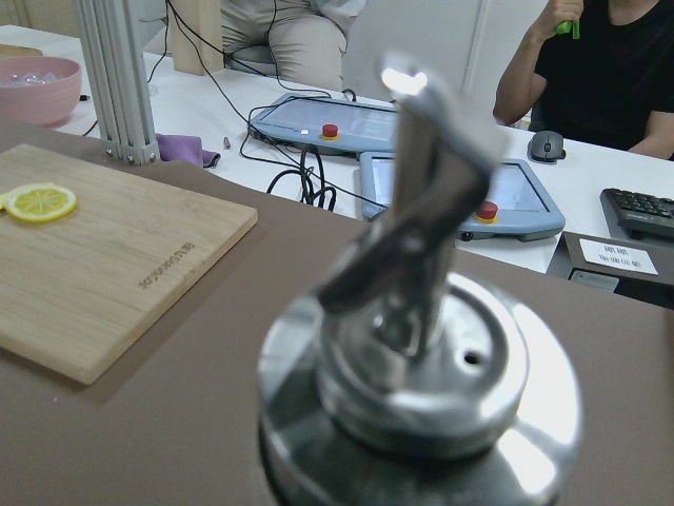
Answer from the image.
What's the camera depth reading for the spot at pixel column 194, row 43 in cm? Answer in JSON.
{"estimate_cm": 121.6}

Distance, the spot at pixel column 370, row 386 to the spot at pixel column 343, row 490 in cm? Answer in JSON.
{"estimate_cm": 2.8}

The spot at pixel column 343, row 490: less than 6 cm from camera? Answer in JSON.
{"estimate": false}

